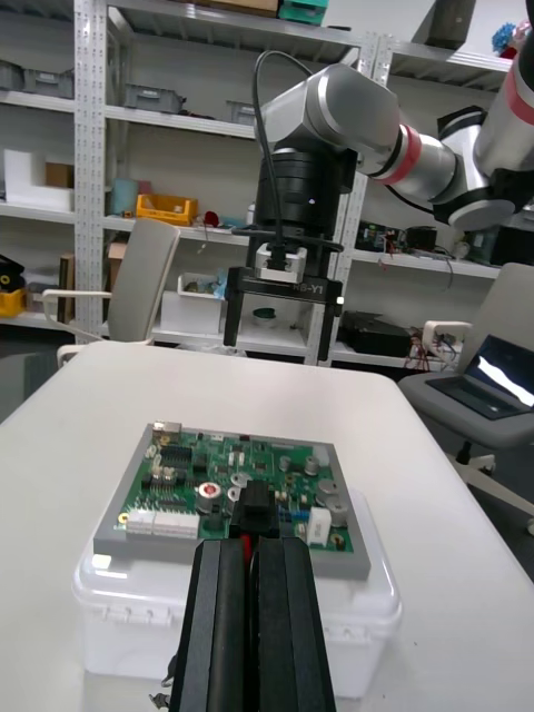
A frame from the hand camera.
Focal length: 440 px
- At what distance from the camera does the surface at column 300, row 362 appear? Give it in feet.
- About 9 feet.
- Depth to the surface at column 70, row 356, please. Give it in feet.
- Close to 3 feet.
- Range to the surface at column 324, row 512? Give it in feet.
- It's about 1 foot away.
- does the surface at column 385, row 217 sit further than 4.4 feet away from the lens
- Yes
- dist the surface at column 268, row 675 to the board at column 189, row 474? Give it in feet.
- Roughly 1 foot in a straight line.
